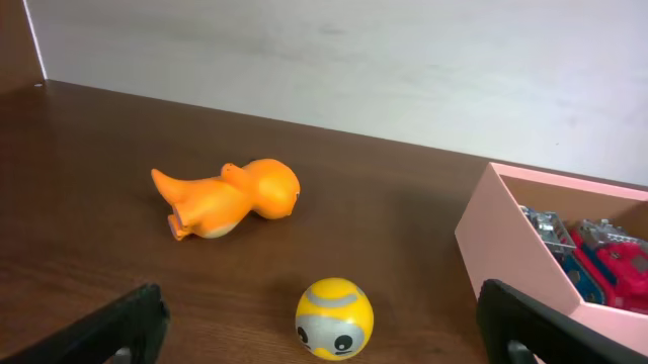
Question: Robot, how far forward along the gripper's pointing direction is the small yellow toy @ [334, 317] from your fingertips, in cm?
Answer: 8.7

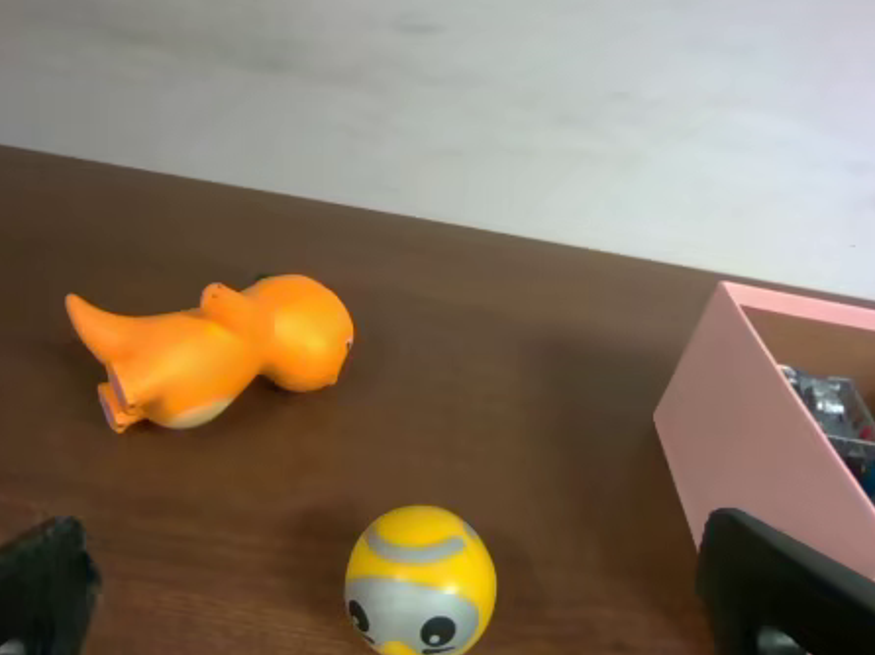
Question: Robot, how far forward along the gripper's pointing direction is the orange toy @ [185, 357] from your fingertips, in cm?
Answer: 19.6

